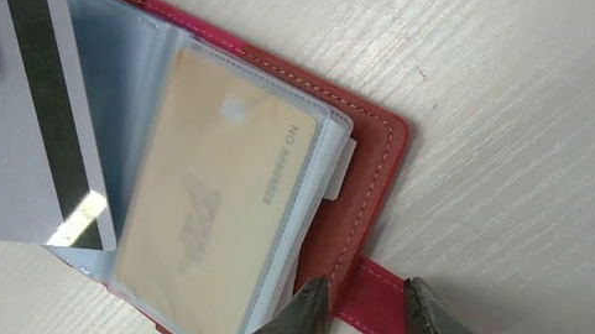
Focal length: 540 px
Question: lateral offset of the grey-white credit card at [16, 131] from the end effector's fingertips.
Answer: 0.113 meters to the left

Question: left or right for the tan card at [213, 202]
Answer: left

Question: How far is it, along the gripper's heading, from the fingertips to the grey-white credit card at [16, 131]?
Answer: 0.051 meters

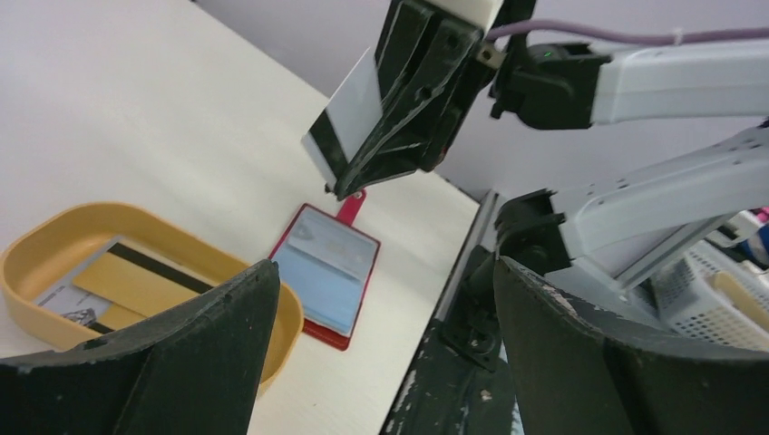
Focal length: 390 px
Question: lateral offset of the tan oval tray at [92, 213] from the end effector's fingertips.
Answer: 0.222 meters to the left

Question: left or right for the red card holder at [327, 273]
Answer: left

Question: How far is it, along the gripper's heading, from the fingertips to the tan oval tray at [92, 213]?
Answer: 0.109 meters

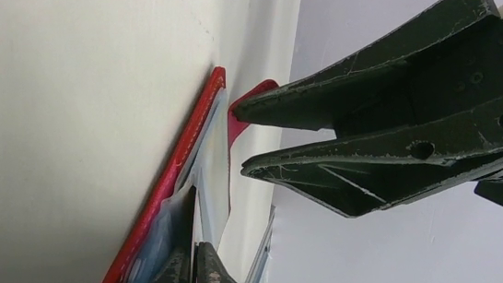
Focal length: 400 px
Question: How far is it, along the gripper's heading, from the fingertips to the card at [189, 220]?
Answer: 0.010 meters

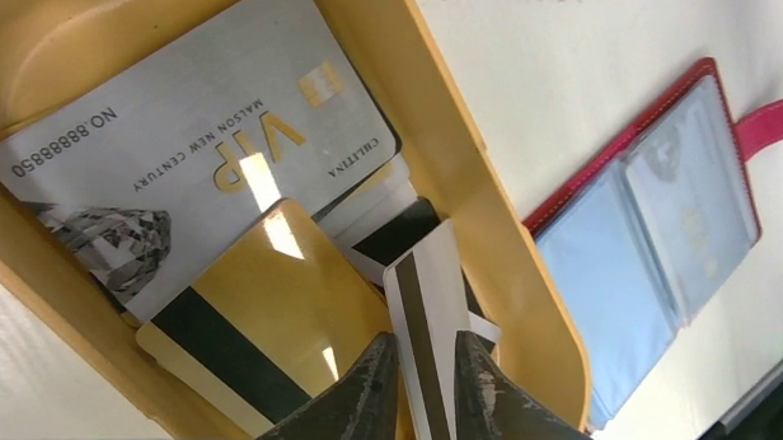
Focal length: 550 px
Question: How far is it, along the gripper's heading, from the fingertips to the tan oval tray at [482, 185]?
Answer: 0.033 meters

